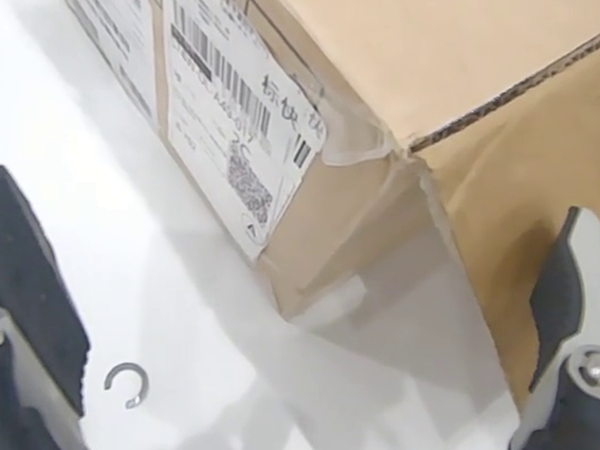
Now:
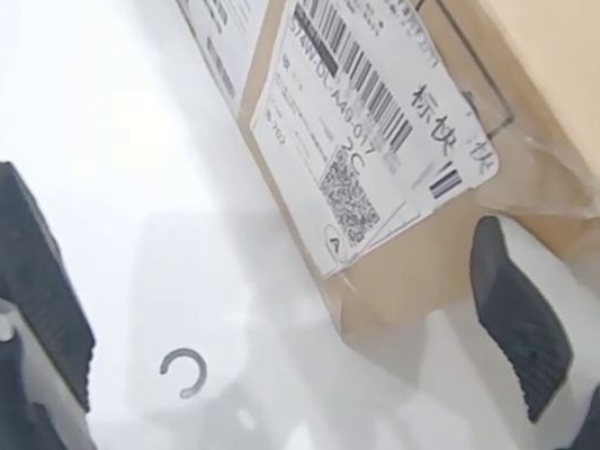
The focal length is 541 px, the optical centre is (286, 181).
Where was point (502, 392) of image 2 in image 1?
[437, 342]
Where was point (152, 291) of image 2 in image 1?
[101, 304]
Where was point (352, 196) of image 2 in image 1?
[250, 182]
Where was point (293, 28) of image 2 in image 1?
[174, 46]
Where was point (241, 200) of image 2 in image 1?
[173, 209]
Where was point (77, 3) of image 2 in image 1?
out of view
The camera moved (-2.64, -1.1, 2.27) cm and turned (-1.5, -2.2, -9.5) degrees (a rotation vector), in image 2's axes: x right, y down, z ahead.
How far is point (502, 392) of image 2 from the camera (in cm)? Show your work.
Same point in image 1: (437, 342)
Lens distortion: small
Without the rotation = (437, 342) rotated by (1.5, 2.2, 9.5) degrees = (431, 353)
Shift in x = 431 - 502 = -71 px
Pixels from centre = 431 - 286 = 145 px
Depth = (focal length · move right - pixels from centre · move ahead) / shift = (541 · (-2.64) - 145 · 2.27) / (-71) = (-1428.24 - 329.15) / (-71) = -1757.39 / (-71) = 24.8 cm
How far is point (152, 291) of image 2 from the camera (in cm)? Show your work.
Same point in image 1: (101, 304)
Lens distortion: small
Without the rotation = (101, 304) rotated by (1.5, 2.2, 9.5) degrees = (108, 258)
Shift in x = 108 - 152 = -44 px
Pixels from centre = 108 - 286 = -178 px
Depth = (focal length · move right - pixels from centre · move ahead) / shift = (541 · (-2.64) - (-178) · 2.27) / (-44) = (-1428.24 - (-404.06)) / (-44) = -1024.18 / (-44) = 23.3 cm
